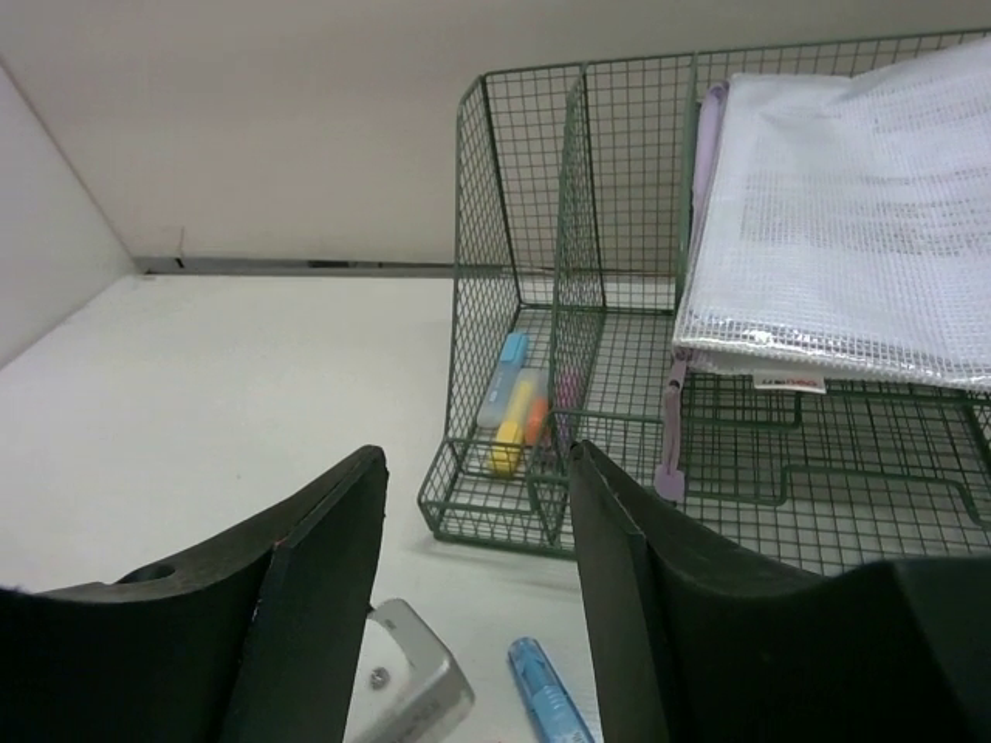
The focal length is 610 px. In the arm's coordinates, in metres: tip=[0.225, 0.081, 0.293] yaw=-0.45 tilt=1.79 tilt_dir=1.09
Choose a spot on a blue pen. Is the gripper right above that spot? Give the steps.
Blue pen: pixel (531, 658)
Going straight down, the gripper lands: below the image
Error right in the image ≈ -0.022 m
Error up in the image ≈ 0.086 m
Image right, in the arm's axes = (cos(yaw), sin(yaw)) = (cos(-0.45), sin(-0.45)) = (0.900, -0.435)
Image up, in the arm's axes = (-sin(yaw), cos(yaw)) = (0.435, 0.900)
Move = error right · image right + error up · image up = -0.022 · (0.900, -0.435) + 0.086 · (0.435, 0.900) = (0.018, 0.087) m
New position = tip + move = (0.225, 0.081) + (0.018, 0.087) = (0.243, 0.168) m
Length of the move = √(0.018² + 0.087²) = 0.089 m
Lined up (within 0.02 m)? 0.089 ≥ 0.02, so no
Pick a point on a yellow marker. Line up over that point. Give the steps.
Yellow marker: pixel (507, 448)
Going straight down, the gripper lands: below the image
Error right in the image ≈ -0.029 m
Error up in the image ≈ 0.240 m
Image right, in the arm's axes = (cos(yaw), sin(yaw)) = (cos(-0.45), sin(-0.45)) = (0.900, -0.435)
Image up, in the arm's axes = (-sin(yaw), cos(yaw)) = (0.435, 0.900)
Move = error right · image right + error up · image up = -0.029 · (0.900, -0.435) + 0.240 · (0.435, 0.900) = (0.078, 0.229) m
New position = tip + move = (0.225, 0.081) + (0.078, 0.229) = (0.303, 0.310) m
Length of the move = √(0.078² + 0.229²) = 0.242 m
Lined up to begin with (within 0.02 m)? 0.242 ≥ 0.02, so no
